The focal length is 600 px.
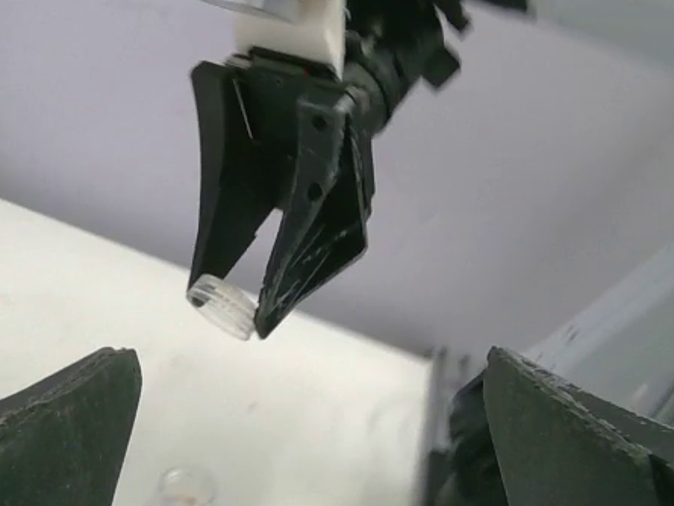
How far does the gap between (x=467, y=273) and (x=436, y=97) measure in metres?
0.216

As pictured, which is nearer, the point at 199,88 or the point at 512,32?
the point at 199,88

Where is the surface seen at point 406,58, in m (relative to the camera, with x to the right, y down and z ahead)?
(0.038, -0.106, 0.333)

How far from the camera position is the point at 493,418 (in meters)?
0.142

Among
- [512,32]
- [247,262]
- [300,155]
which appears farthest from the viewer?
[247,262]

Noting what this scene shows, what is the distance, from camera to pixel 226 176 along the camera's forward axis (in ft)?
1.009

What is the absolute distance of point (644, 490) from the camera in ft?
0.249

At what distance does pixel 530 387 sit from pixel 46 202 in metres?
0.844

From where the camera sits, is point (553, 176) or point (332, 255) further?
point (553, 176)

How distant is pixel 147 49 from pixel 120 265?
26.7cm

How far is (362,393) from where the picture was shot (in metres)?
0.640

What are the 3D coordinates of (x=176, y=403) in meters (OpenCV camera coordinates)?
(-0.149, 0.140, 0.538)

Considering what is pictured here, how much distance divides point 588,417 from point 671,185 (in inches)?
25.99

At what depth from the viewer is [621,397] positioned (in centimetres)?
39.2

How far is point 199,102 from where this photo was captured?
0.295 meters

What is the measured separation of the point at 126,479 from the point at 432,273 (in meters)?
0.446

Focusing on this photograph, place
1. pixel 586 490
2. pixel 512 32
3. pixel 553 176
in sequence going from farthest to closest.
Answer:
pixel 553 176
pixel 512 32
pixel 586 490

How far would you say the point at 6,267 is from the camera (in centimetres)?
65.2

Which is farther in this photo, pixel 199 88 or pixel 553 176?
pixel 553 176

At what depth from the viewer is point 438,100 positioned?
679 millimetres

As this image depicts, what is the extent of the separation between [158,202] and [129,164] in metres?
0.062

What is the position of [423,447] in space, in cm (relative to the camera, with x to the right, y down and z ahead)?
(8.6, 19.5, 58.8)

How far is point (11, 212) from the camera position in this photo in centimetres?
76.4
